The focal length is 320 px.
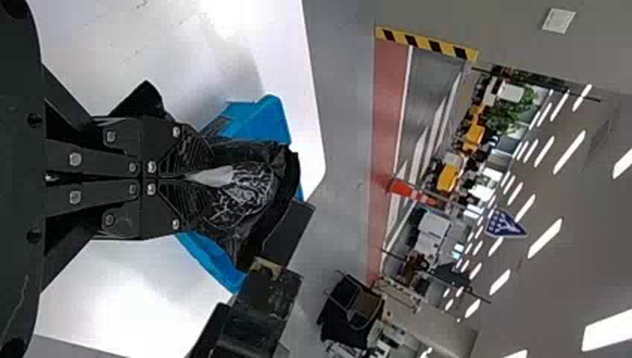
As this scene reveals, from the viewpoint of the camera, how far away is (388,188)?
5.35 m

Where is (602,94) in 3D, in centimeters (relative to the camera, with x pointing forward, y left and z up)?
(597.9, -536.1, 155.6)

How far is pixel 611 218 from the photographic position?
12.245ft

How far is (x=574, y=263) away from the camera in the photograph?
4.05 metres

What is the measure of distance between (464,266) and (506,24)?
25.813ft

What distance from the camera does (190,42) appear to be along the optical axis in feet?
1.33

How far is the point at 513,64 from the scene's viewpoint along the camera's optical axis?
7.070 ft

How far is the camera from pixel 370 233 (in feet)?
18.20

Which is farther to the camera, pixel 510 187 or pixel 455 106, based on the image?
pixel 510 187

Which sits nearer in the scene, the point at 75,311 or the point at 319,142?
the point at 75,311

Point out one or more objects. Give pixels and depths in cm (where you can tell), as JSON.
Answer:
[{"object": "crinkly black packet", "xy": [249, 196]}, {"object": "orange traffic cone", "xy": [410, 191], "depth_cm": 533.8}]

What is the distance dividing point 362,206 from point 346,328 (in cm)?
174.2

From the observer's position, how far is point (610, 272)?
331.1 centimetres

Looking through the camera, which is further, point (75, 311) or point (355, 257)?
point (355, 257)

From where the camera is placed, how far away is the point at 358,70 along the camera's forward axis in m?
2.64

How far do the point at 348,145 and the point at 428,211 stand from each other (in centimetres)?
598.6

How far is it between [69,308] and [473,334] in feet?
24.88

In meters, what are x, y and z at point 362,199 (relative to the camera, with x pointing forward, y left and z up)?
(4.272, -0.615, -0.282)
